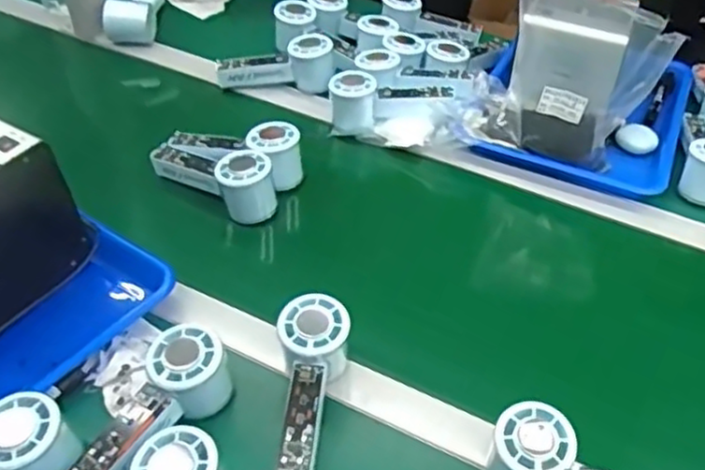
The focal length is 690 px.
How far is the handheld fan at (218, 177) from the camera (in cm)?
74.2
